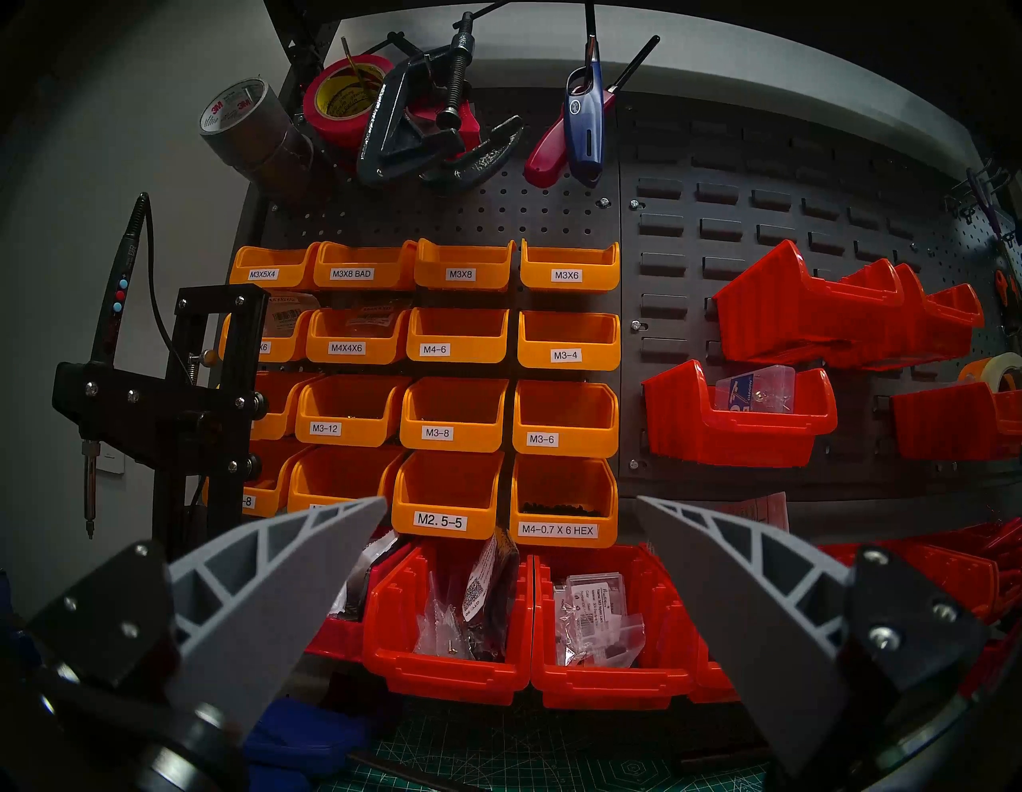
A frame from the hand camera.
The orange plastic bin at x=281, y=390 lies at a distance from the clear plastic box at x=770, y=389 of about 18.0 in.
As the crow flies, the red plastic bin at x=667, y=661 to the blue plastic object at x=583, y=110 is 17.9 in.
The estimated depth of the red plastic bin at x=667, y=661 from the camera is 9.1 in.
